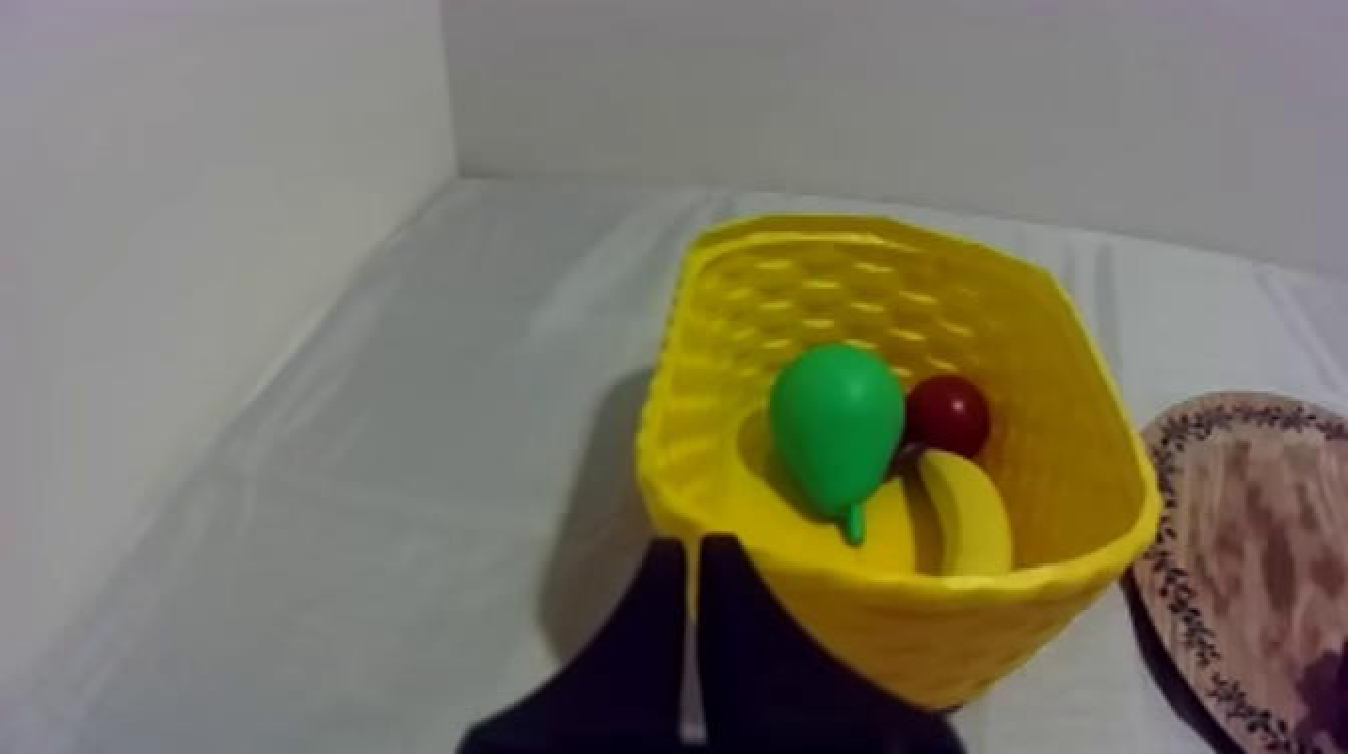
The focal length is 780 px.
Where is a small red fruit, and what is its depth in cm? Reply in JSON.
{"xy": [947, 416], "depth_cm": 36.7}
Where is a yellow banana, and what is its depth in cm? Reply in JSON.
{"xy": [965, 520], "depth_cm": 33.2}
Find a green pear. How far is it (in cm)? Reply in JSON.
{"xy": [833, 426], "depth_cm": 35.3}
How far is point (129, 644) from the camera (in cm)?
31.8
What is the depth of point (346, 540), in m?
0.375
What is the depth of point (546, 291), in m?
0.555
